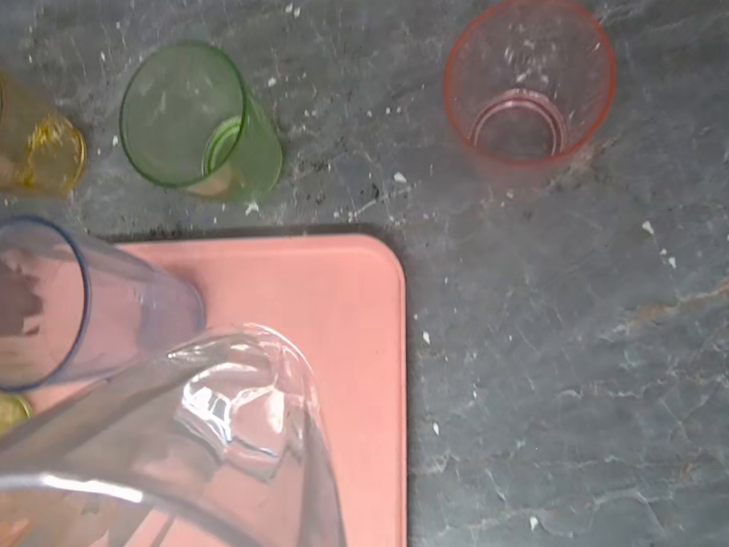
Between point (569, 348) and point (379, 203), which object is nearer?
point (569, 348)

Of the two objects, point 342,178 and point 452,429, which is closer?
point 452,429

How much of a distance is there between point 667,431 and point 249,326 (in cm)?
27.9

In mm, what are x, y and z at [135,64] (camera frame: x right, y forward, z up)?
(-186, 440, 158)

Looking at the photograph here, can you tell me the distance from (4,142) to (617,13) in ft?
1.351

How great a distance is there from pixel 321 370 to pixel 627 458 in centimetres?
20.1

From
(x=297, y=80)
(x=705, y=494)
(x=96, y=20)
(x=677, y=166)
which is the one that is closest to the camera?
(x=705, y=494)

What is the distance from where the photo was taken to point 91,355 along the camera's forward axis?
0.272 meters

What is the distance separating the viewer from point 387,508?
1.154ft

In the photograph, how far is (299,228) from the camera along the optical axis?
15.49 inches

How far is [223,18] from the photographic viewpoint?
1.405ft

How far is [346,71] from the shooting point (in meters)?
0.401

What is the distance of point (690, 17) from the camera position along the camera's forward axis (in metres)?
0.356

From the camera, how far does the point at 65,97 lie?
45.2 cm

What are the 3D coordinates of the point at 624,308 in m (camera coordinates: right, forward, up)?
(0.162, 0.341, -0.021)

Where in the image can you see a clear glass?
[114,524]

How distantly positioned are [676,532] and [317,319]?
0.253 meters

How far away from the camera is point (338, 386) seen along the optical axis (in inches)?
14.53
